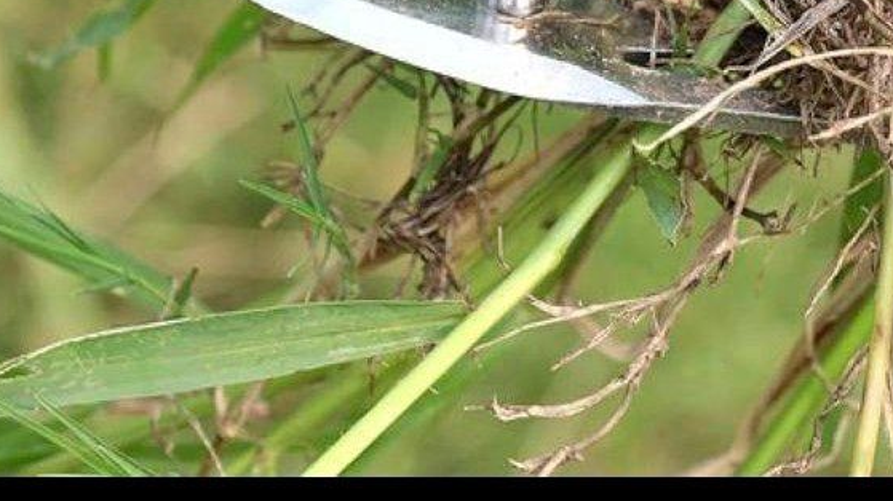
Q: Estimate how far from the lens the spot at pixel (459, 235) is. I need it in m. Roughly is fine.
A: 0.49
Q: How far does the camera sit from the spot at pixel (435, 220)? I need it in m. Roughly is fine.
A: 0.48
Q: What's the camera depth reading for the green plant stem located at (478, 319)? I need it in m. Roughly is fine.
A: 0.45
Q: How far off is the spot at pixel (738, 99) from whoever took this picture? I need it in m. Roughly is fine.
A: 0.45
